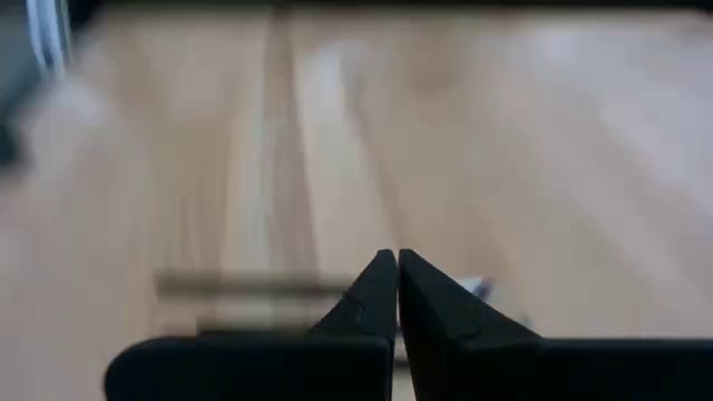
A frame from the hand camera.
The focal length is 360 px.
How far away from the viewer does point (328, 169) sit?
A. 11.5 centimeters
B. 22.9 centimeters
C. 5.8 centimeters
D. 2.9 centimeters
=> B.
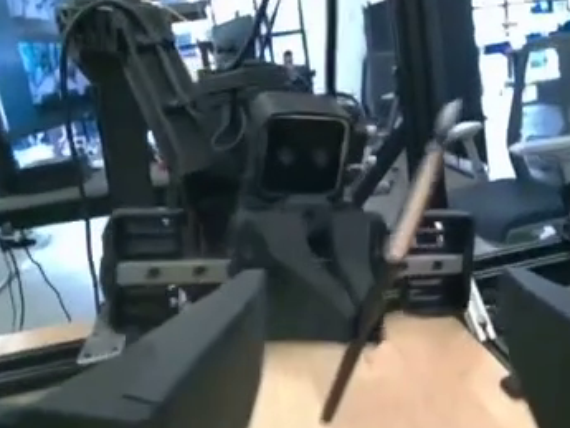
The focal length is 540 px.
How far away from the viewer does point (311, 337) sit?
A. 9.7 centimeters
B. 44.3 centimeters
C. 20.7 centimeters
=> C.
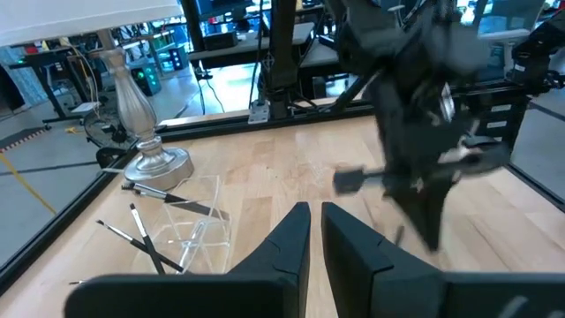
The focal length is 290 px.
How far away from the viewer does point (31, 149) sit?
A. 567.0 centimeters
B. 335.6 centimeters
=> B.
